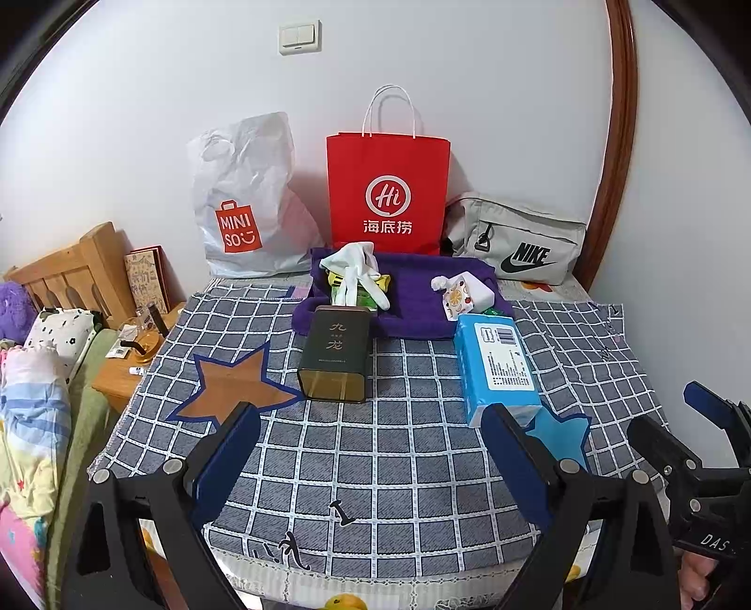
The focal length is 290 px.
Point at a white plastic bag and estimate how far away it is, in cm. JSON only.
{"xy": [242, 202], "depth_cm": 42.8}
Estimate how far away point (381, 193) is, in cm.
50.6
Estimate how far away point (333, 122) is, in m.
0.507
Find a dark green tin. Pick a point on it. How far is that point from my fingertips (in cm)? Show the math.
Where the fingertips would meet: at (370, 401), depth ≈ 13.1 cm
Dark green tin: at (334, 357), depth ≈ 33.3 cm
Ahead = object depth - fingertip depth = 33.3 - 13.1 = 20.2 cm
Right of the fingertips ≈ -4.1 cm
Down from the fingertips ≈ 0.2 cm
Straight-line distance = sqrt(ahead^2 + right^2 + down^2) = sqrt(20.2^2 + (-4.1)^2 + 0.2^2) = 20.6 cm
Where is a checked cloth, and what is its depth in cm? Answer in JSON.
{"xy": [366, 451], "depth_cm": 30.7}
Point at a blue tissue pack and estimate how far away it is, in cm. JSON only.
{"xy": [500, 364], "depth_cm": 33.4}
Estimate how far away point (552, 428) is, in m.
0.316
